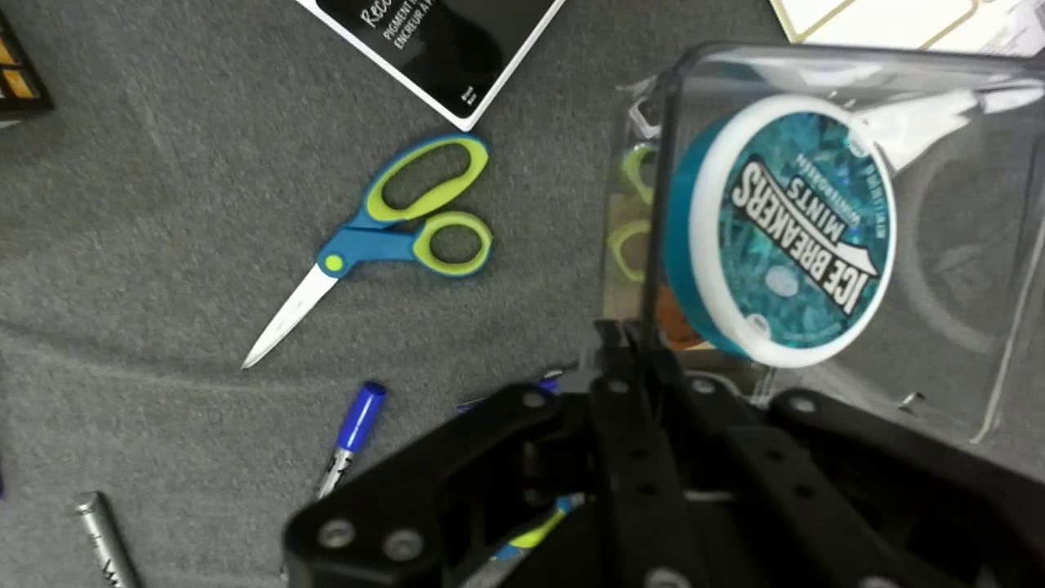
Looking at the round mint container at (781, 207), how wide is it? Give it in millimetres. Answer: roughly 62 mm
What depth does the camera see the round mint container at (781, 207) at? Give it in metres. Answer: roughly 0.153 m
